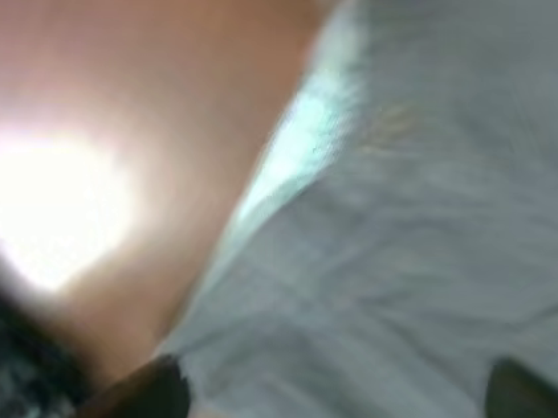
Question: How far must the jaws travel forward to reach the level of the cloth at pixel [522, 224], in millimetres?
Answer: Along where the gripper points, the separation between its tips and the cloth at pixel [522, 224] is 140 millimetres.

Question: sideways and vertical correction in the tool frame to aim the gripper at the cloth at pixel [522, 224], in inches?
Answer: In the gripper's own frame, pointing the fingers straight at the cloth at pixel [522, 224] calls for a shift of 4.0 inches to the right and 1.1 inches down.

